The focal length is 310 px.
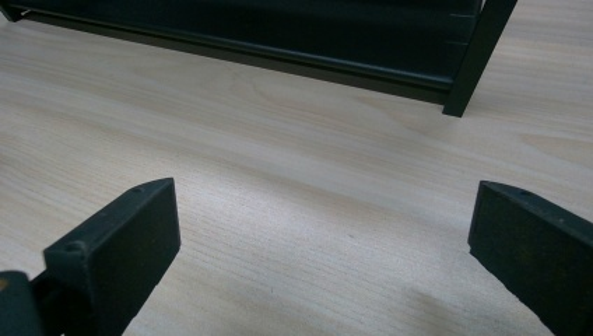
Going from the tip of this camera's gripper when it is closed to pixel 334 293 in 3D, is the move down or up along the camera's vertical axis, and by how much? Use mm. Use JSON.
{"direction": "down", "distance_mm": 55}

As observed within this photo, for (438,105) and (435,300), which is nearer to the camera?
(435,300)

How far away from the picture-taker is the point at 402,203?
0.577ft

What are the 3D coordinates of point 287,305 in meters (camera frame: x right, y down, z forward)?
(-0.004, 0.066, 0.145)

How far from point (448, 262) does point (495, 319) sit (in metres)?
0.030

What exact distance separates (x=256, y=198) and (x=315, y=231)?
41 mm

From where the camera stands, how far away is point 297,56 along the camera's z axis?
0.238 m

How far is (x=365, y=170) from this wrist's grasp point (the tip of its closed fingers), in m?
0.087

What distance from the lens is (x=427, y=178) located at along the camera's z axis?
0.185 meters

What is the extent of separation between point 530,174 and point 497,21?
91 millimetres

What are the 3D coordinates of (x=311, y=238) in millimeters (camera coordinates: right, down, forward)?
(8, 39, 166)

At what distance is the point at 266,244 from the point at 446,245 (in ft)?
0.313

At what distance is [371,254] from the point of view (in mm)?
159

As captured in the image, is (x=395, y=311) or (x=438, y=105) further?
(x=438, y=105)

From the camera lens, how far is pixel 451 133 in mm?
206

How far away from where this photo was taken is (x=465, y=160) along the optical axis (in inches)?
7.53

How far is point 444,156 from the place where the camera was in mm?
194

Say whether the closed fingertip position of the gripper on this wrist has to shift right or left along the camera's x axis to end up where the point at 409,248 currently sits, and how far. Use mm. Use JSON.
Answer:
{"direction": "right", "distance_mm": 51}

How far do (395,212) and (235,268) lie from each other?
0.093 meters

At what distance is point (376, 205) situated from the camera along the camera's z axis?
176 mm

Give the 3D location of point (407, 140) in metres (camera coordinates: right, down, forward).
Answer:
(0.075, -0.018, 0.204)

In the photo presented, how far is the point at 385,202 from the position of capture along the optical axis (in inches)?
6.97

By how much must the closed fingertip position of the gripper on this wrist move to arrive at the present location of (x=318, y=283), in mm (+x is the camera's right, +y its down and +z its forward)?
(2, 51, 39)
